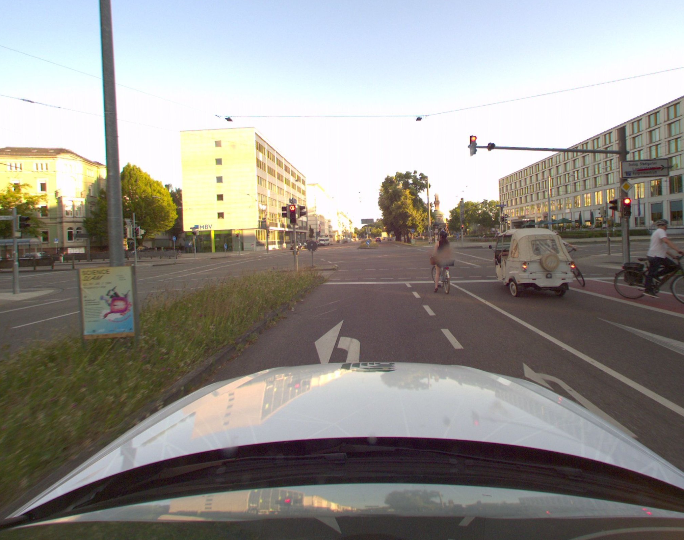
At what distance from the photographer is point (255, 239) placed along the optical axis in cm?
6193

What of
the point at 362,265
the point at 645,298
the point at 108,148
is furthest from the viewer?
the point at 362,265

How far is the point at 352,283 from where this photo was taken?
1163 cm

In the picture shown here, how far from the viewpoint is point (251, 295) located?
7.22 metres

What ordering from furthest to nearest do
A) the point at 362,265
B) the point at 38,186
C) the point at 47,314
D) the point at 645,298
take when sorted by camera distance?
the point at 38,186, the point at 362,265, the point at 47,314, the point at 645,298

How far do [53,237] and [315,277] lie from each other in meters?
60.9

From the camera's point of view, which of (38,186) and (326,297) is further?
(38,186)

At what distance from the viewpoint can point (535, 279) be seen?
772 cm

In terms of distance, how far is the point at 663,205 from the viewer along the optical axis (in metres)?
54.6

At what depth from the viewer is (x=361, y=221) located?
2064 inches

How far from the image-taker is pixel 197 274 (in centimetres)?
2016

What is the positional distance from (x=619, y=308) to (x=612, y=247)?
18.0 m

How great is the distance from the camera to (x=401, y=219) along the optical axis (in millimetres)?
64903

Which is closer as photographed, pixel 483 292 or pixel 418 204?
pixel 483 292

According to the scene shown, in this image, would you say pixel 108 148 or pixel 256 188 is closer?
pixel 108 148

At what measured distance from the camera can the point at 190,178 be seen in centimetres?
6136

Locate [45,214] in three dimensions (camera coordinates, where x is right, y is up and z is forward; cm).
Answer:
(-4384, 833, 5131)

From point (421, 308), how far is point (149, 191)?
61118 millimetres

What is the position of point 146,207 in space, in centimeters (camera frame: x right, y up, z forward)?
(-3275, 1064, 5686)

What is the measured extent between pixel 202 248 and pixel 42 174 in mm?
25569

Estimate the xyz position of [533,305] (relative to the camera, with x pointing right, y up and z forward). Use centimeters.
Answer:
(426, -77, 707)

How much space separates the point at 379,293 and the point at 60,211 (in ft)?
210

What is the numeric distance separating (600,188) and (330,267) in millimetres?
81533
